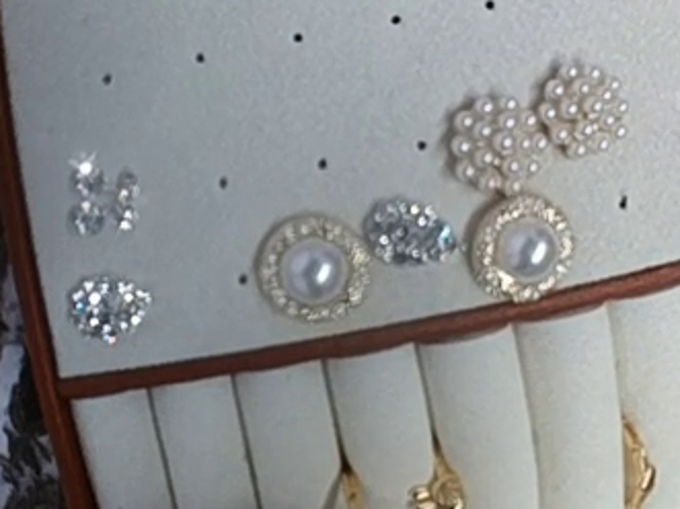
(1) Hey, how wide's the jewelry near [524, 237], in millimetres? Answer in JSON.
Solution: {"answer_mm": 16}
